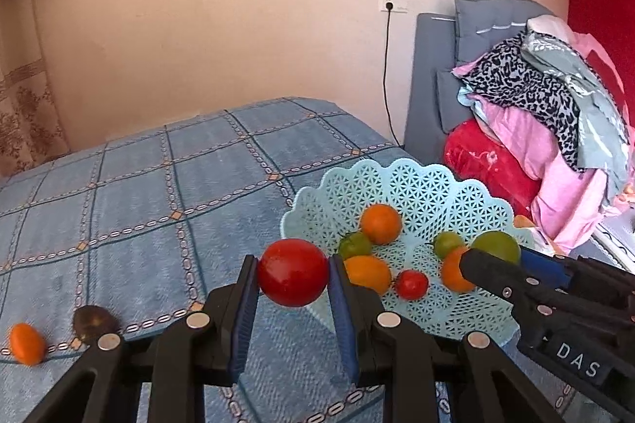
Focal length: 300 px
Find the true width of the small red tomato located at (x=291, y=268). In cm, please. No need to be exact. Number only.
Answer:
3
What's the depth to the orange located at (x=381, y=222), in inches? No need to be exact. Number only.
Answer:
10
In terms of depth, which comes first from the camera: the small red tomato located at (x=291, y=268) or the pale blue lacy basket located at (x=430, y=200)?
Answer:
small red tomato
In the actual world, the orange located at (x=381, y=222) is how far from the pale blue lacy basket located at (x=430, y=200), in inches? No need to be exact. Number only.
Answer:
3
